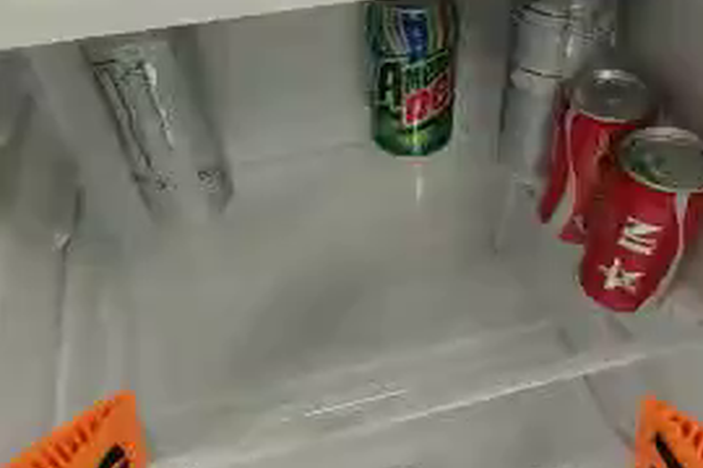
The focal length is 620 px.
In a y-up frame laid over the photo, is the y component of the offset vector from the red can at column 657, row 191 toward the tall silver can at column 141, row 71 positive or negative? positive
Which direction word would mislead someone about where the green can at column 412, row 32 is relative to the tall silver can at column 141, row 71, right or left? left
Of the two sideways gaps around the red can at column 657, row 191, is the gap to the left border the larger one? yes
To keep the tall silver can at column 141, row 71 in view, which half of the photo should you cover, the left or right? right
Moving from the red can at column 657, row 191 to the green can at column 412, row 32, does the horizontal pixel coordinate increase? no
